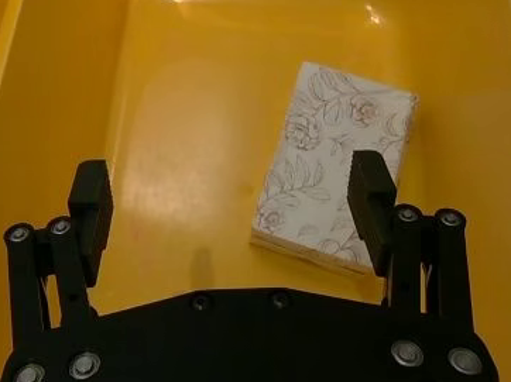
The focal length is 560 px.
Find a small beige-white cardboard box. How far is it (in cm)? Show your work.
Pixel: (333, 152)
Edges: (308, 258), (360, 77)
Apparent size = sqrt((360 - 308)^2 + (258 - 77)^2) = 188 px
Real size: about 10.2 cm
Depth = focal length * real size / apparent size = 560 * 10.2 / 188 = 30.4 cm
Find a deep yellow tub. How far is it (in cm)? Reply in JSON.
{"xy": [52, 34], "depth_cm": 26.5}
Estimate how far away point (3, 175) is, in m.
0.224
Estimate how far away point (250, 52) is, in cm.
34.4
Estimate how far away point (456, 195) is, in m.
0.255
